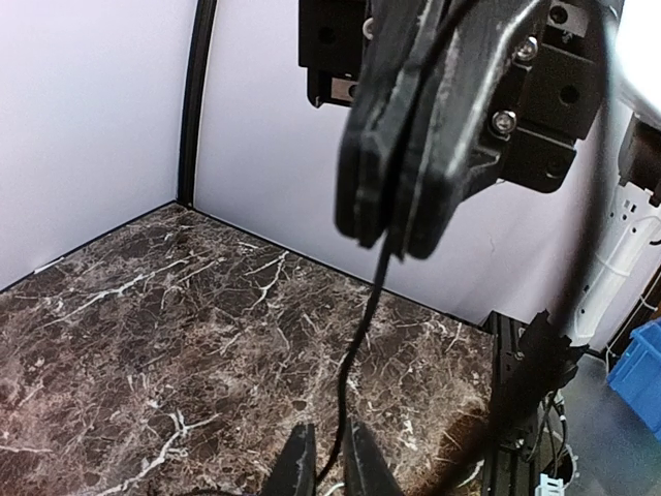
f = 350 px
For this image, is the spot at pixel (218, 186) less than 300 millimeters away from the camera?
No
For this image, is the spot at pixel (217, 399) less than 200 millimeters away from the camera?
No
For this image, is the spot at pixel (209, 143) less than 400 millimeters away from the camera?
No
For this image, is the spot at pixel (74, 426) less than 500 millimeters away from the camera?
Yes
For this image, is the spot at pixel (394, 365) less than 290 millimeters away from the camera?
No
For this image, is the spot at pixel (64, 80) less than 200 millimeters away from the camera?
No
